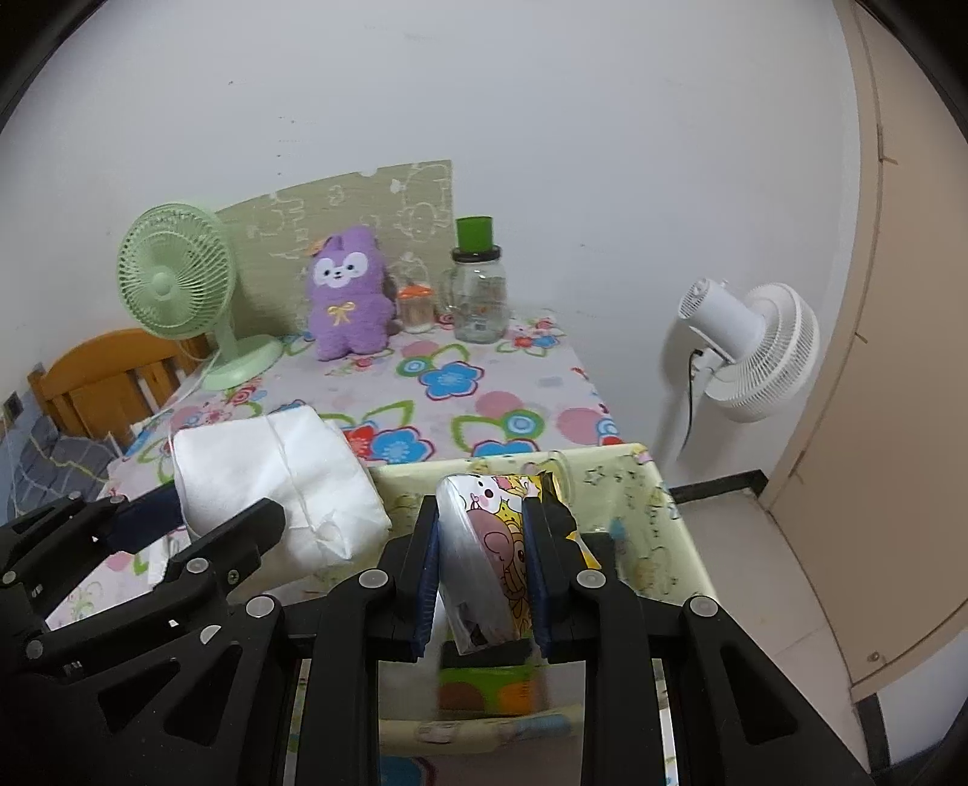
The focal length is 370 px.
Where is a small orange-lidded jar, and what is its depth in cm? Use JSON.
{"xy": [416, 309], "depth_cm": 58.2}
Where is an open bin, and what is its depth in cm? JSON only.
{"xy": [642, 514], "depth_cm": 20.4}
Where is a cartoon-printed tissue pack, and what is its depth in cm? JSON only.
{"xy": [487, 545], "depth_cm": 9.8}
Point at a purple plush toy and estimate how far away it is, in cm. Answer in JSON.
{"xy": [348, 294], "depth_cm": 52.0}
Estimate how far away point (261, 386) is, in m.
0.509
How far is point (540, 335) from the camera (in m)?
0.571
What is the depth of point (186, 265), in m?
0.359
